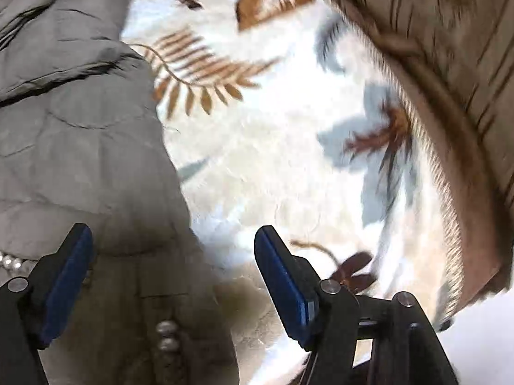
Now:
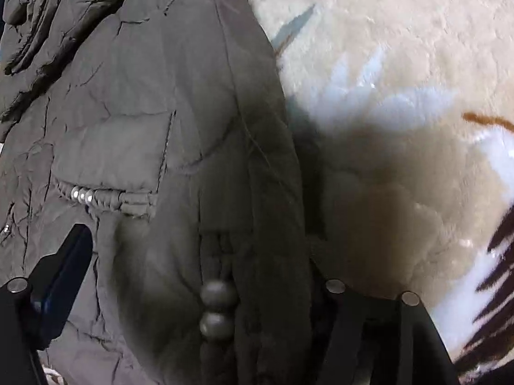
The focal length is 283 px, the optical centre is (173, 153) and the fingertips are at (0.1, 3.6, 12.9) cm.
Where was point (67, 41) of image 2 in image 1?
out of view
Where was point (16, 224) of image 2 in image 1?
out of view
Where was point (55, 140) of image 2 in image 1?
out of view
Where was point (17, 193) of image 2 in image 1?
out of view
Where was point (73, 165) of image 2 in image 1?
out of view
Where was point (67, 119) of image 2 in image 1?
out of view
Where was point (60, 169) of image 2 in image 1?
out of view
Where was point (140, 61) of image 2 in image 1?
[73, 165]
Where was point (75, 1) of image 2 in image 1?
[10, 72]
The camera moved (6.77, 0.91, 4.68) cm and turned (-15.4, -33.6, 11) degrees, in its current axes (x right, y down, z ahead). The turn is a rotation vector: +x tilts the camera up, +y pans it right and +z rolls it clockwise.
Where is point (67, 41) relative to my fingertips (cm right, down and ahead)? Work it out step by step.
Same point in image 1: out of view, so can't triangulate
Depth by eye ≈ 27.7 cm
Right of the camera ≈ -11.6 cm
Down from the camera ≈ -12.3 cm
Offset = (right, down, depth) - fingertips = (-11.6, -12.3, 27.7) - (0.1, 3.6, 12.9) = (-11.7, -15.9, 14.8) cm
Between the fingers? no
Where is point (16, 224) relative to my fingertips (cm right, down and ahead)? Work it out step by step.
Same point in image 1: out of view, so can't triangulate
Depth by eye ≈ 28.6 cm
Right of the camera ≈ -18.2 cm
Down from the camera ≈ 8.3 cm
Offset = (right, down, depth) - fingertips = (-18.2, 8.3, 28.6) - (0.1, 3.6, 12.9) = (-18.3, 4.7, 15.7) cm
Between the fingers? no
